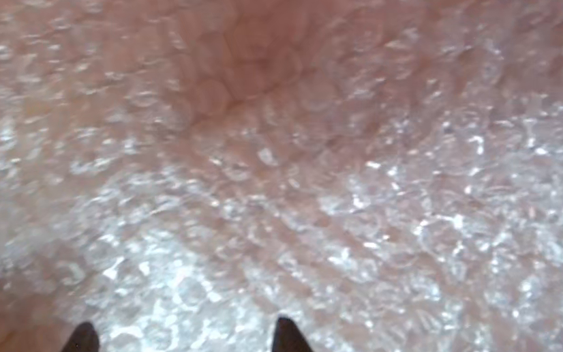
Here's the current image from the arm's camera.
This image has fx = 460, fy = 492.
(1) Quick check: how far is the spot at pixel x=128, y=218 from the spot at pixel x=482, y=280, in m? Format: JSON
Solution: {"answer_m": 0.10}
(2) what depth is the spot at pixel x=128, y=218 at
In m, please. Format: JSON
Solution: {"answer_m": 0.13}
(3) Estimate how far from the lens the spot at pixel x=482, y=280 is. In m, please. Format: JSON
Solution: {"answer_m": 0.14}
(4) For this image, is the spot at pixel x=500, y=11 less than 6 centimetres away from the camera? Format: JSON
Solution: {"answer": false}
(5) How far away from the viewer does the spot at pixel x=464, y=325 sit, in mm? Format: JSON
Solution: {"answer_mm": 145}
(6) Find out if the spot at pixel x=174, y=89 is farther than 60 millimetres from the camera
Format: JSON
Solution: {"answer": true}
